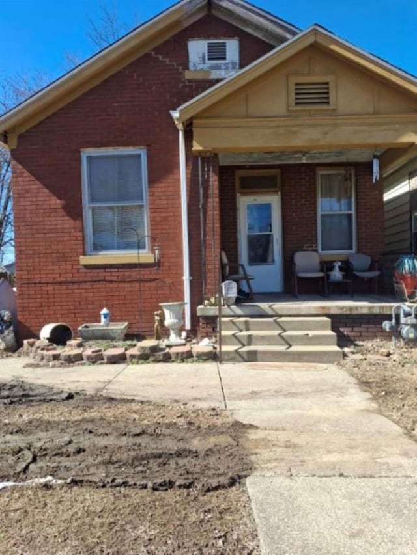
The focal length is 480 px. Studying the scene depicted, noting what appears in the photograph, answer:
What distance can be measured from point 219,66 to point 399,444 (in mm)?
7285

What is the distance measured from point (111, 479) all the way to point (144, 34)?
766 centimetres

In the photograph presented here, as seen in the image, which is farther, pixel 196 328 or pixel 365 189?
pixel 365 189

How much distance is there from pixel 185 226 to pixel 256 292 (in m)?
2.86

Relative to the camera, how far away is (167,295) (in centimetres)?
870

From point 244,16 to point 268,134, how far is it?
248cm

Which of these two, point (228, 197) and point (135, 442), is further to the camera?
point (228, 197)

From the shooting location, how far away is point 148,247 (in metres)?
8.74

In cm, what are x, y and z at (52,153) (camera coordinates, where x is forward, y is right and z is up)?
(867, -280, 223)

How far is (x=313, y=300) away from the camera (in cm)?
891

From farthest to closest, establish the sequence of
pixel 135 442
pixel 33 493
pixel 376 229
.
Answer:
pixel 376 229
pixel 135 442
pixel 33 493

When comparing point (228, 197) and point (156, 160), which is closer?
point (156, 160)

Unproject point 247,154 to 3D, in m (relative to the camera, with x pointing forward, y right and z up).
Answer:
(9.31, 0.76, 2.37)

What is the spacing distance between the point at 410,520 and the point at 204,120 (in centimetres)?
668

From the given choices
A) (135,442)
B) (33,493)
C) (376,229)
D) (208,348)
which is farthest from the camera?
(376,229)

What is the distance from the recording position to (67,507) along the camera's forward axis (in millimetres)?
2963

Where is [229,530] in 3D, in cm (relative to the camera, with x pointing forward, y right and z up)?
(272, 12, -142)

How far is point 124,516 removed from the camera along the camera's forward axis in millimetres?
2855

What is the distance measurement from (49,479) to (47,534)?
0.67m

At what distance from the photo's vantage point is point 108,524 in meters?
2.77

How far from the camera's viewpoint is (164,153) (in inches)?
338

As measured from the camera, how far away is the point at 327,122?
798cm

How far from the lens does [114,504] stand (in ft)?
9.82
